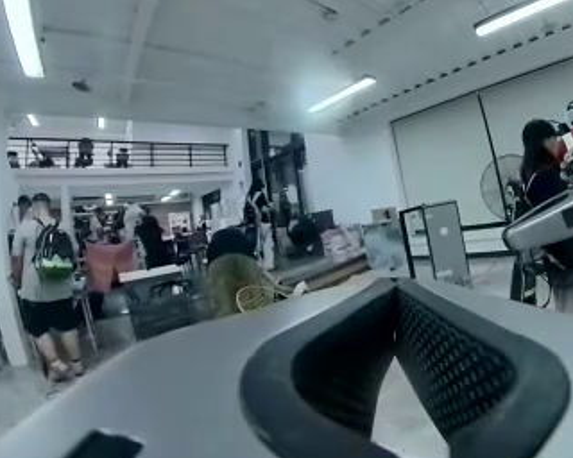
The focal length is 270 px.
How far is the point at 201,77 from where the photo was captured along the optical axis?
3.030 meters

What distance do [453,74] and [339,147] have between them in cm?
277.4

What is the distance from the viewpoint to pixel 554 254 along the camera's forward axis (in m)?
0.201

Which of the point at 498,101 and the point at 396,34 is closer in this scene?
the point at 396,34

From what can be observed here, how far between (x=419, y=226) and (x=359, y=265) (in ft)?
6.818

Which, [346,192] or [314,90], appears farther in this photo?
[346,192]

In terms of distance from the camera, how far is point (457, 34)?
203.2 cm

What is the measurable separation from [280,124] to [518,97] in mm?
3894

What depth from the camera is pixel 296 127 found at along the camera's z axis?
4.608 metres

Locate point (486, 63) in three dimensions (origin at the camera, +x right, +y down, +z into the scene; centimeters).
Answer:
(277.1, -232.7, 261.2)

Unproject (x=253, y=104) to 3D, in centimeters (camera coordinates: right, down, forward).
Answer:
(-59.3, -182.9, 396.2)

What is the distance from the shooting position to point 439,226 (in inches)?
101.96

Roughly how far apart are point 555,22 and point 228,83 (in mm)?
4324

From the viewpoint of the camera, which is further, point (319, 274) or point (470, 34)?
point (319, 274)

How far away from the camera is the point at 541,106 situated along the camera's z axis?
2.262 metres

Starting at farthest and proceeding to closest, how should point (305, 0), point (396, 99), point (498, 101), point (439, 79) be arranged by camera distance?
1. point (396, 99)
2. point (439, 79)
3. point (498, 101)
4. point (305, 0)

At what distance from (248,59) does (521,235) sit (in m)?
3.167

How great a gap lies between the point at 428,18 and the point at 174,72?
2805 mm

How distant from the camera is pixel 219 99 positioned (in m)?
3.706

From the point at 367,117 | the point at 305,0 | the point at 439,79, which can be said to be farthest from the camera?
the point at 367,117

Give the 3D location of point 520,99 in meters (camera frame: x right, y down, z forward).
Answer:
(3.195, -1.697, 2.474)

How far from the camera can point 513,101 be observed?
8.434 feet

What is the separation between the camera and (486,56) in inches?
96.97
